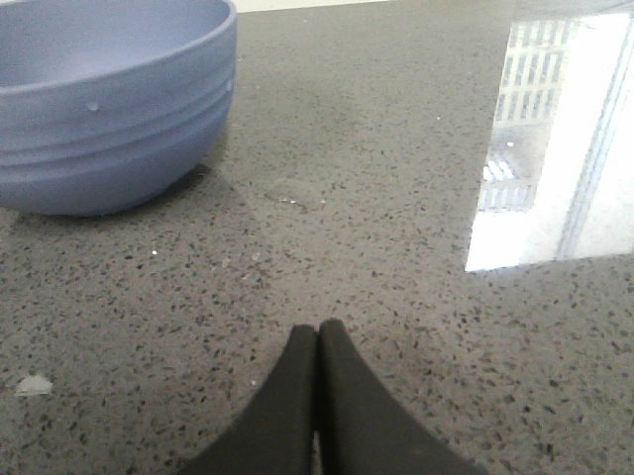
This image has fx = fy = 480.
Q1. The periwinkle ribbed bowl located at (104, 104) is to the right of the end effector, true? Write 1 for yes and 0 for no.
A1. 0

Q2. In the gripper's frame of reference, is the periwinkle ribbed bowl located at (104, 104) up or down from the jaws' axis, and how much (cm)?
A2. 5.2 cm up.

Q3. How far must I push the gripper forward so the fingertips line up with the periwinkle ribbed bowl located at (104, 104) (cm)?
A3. Approx. 6.7 cm.

